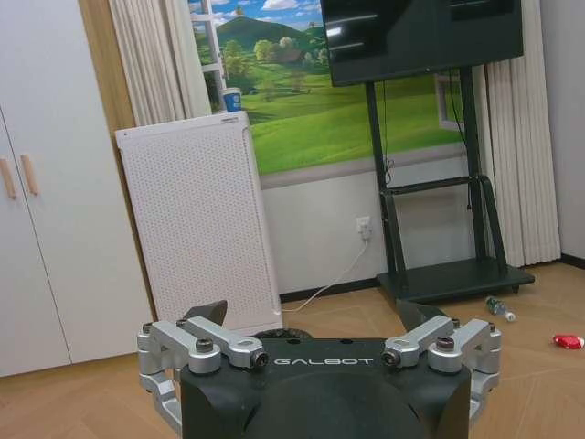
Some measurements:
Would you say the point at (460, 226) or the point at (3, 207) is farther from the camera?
The point at (460, 226).
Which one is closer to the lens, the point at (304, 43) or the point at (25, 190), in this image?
The point at (25, 190).
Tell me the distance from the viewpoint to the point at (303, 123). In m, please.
~2.01 m.
